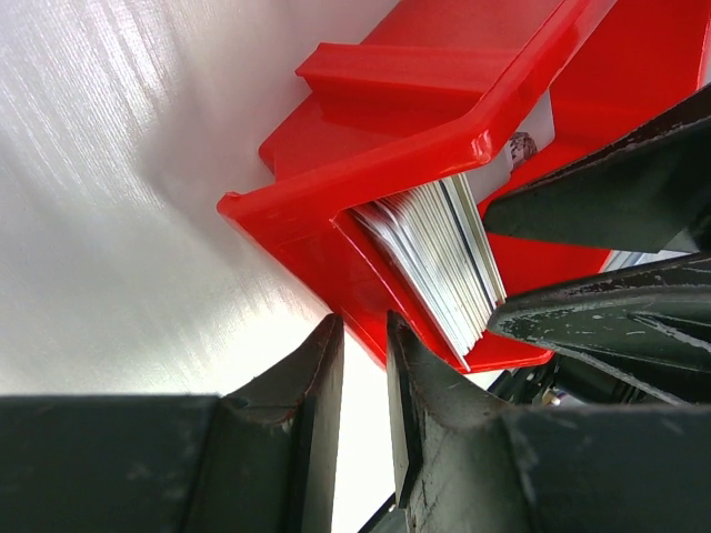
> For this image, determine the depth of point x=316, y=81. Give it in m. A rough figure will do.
Approximately 0.13m.
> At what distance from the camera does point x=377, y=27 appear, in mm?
It's about 151mm away.
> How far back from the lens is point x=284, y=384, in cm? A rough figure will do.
8cm or so.
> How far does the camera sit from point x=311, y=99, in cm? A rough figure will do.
Point x=311, y=99 sits about 14cm away.
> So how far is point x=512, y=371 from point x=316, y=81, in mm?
My estimate is 333mm.
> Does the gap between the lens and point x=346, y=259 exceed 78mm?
Yes
